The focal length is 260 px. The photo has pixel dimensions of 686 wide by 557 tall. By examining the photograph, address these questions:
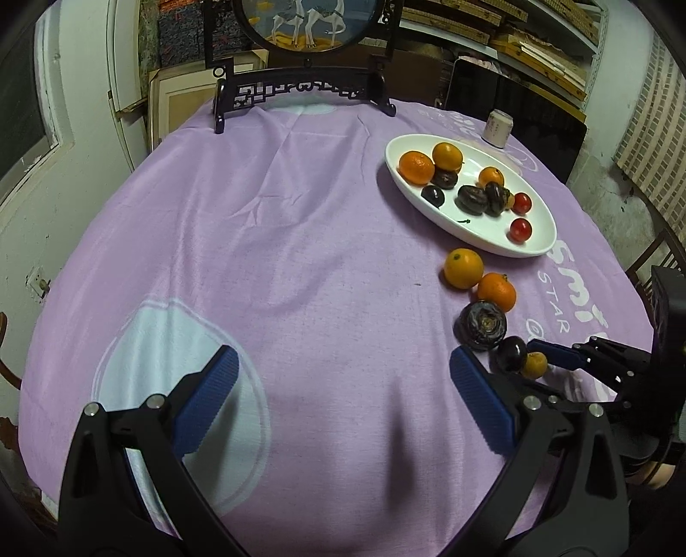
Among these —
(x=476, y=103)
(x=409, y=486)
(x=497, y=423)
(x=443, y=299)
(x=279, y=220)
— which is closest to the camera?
(x=497, y=423)

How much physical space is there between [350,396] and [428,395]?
0.05 m

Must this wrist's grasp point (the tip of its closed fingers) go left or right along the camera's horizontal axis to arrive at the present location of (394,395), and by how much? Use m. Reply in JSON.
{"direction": "right", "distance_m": 0.034}

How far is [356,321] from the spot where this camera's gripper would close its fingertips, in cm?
5.8

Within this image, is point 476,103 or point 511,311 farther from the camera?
point 476,103

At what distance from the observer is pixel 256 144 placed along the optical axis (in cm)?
34.8

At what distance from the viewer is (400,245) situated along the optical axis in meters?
0.24

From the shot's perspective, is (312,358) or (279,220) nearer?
(312,358)

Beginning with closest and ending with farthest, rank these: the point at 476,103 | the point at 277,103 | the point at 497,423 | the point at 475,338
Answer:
the point at 497,423, the point at 475,338, the point at 277,103, the point at 476,103

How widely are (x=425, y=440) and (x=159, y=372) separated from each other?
178 millimetres

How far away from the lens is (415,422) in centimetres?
14.5

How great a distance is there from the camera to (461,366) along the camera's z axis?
0.10 metres

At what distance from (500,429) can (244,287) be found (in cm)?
18.4

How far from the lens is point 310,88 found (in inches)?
18.13

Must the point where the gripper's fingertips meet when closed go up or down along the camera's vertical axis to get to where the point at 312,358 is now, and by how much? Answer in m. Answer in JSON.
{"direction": "down", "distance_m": 0.022}

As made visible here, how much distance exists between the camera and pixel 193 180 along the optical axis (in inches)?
10.78

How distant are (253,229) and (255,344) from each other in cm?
11.2

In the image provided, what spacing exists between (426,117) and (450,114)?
0.14 meters

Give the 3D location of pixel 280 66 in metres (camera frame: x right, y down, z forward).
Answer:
(-0.285, -0.935, 0.903)

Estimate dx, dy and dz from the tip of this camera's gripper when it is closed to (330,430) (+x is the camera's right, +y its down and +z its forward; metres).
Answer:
(-0.007, 0.060, 0.007)

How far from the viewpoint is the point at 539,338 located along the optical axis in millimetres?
194

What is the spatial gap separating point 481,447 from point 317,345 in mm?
138

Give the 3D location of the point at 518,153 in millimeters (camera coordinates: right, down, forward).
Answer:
(447, -302, 512)

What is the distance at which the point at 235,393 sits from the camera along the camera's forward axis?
0.14 metres

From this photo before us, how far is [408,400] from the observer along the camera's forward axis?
0.507ft

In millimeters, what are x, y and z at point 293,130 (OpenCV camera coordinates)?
(-83, -236, 391)

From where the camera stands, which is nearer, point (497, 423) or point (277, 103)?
point (497, 423)
